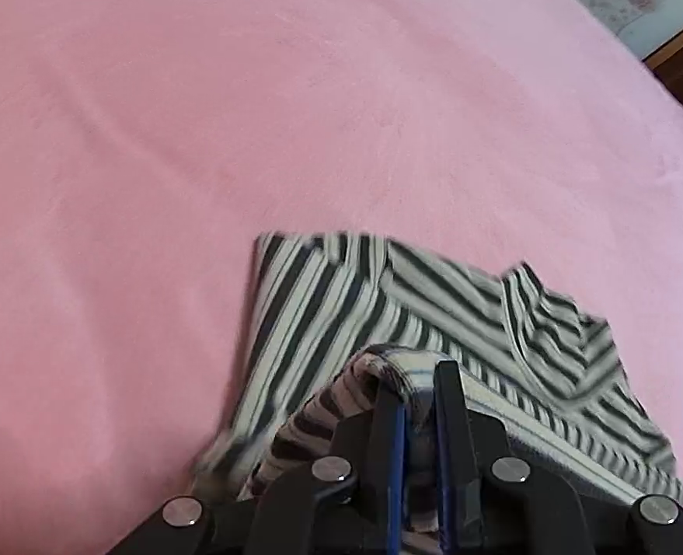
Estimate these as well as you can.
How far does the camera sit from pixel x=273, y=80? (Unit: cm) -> Roughly 35.8 centimeters from the viewpoint.
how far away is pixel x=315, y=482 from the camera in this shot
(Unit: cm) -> Its depth is about 7.6 centimeters.
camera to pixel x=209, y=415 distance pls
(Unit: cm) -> 24.0 centimeters from the camera.
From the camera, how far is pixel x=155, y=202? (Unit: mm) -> It's roughly 273 millimeters from the lens.
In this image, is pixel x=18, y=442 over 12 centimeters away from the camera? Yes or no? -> Yes.
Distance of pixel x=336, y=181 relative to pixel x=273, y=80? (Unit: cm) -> Estimated: 10.2 centimeters.
